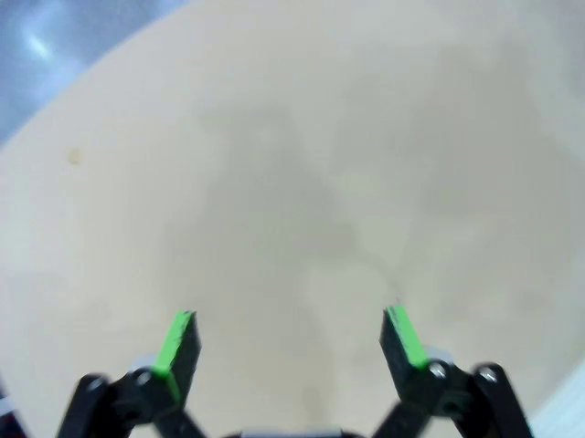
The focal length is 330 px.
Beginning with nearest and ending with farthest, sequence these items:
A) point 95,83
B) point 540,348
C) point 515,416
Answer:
point 515,416 < point 540,348 < point 95,83

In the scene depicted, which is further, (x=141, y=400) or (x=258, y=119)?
(x=258, y=119)

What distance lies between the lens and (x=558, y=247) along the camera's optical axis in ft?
0.88

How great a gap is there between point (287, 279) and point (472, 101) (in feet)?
0.83

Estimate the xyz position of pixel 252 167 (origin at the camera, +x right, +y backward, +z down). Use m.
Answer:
(-0.034, -0.286, -0.050)

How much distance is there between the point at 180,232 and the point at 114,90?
17.8 cm

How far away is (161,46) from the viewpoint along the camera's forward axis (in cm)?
30.6

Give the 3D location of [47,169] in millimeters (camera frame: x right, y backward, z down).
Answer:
(-272, -295, -61)

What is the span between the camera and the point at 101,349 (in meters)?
0.27

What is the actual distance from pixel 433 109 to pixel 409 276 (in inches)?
6.31

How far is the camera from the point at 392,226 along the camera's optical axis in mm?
277

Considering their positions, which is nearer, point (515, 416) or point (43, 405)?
point (515, 416)

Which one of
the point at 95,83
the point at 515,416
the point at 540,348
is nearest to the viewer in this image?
the point at 515,416

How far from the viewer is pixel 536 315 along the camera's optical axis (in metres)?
0.26

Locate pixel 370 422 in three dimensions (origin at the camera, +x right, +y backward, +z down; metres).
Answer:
(0.072, -0.260, 0.182)

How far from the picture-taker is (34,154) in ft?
0.98

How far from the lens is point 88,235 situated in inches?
11.17

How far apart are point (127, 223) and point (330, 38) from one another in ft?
0.88

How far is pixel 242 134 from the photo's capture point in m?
0.29

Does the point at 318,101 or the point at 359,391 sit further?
the point at 318,101

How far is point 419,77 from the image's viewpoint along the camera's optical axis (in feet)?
0.95

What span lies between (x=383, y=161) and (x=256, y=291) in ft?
0.52

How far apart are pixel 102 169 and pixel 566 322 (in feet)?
1.69
